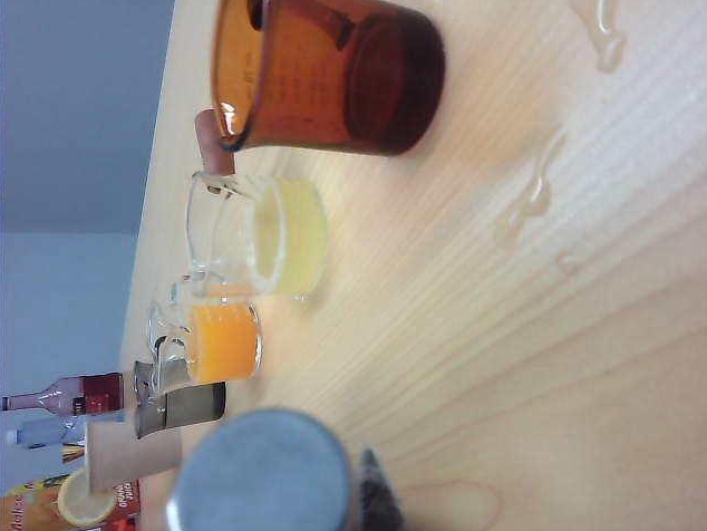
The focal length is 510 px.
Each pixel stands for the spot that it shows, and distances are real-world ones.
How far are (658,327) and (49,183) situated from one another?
255.4cm

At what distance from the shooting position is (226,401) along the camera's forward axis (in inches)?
15.87

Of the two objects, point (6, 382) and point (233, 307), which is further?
point (6, 382)

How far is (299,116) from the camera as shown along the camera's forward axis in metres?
0.146

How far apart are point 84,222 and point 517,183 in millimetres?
2722

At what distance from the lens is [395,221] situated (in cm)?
19.0

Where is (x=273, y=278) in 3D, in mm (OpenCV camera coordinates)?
(-38, 6, 242)

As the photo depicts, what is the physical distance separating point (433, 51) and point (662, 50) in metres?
0.073

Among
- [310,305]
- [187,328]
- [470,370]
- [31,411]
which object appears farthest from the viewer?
[31,411]

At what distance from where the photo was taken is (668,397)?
0.103 meters

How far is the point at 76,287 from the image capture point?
2.419 m

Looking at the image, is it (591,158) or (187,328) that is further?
(187,328)

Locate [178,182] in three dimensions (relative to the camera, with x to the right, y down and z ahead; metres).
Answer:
(-0.194, -0.092, 0.567)

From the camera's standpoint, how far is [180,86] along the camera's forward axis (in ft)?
1.818

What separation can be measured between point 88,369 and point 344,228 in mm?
2354

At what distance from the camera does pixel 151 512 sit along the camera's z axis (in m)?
0.809

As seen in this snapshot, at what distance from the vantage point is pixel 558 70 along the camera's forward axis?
126 mm

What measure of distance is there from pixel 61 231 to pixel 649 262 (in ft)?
9.282

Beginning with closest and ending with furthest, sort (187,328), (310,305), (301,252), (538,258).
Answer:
(538,258) → (301,252) → (310,305) → (187,328)

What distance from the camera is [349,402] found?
0.223m

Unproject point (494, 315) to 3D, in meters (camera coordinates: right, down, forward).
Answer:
(0.041, 0.014, 0.145)

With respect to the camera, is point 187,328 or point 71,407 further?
point 71,407

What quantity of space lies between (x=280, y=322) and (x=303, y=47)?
0.189 meters
